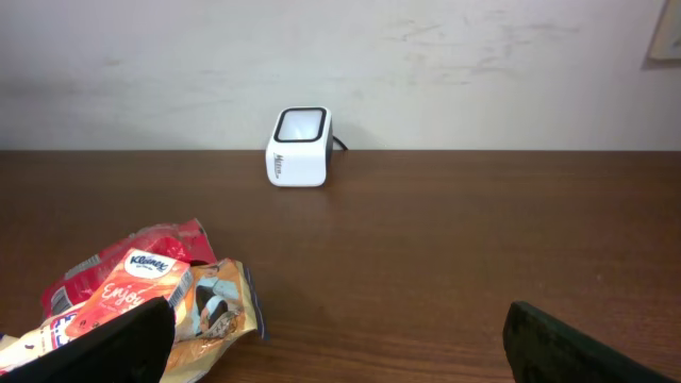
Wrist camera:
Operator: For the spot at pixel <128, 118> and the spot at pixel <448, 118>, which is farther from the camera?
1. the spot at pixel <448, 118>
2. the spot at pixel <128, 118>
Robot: 2
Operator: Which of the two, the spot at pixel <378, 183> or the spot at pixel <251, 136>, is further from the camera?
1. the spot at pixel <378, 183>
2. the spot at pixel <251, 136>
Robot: 2
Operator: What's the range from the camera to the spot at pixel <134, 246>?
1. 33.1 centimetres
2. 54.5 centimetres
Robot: 1
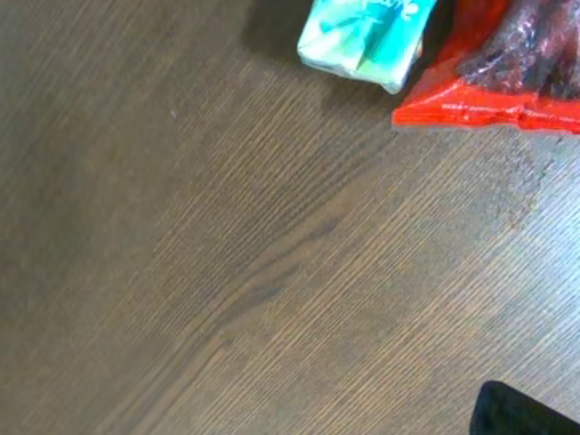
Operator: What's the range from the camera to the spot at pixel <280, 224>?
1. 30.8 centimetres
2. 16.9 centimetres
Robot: 1
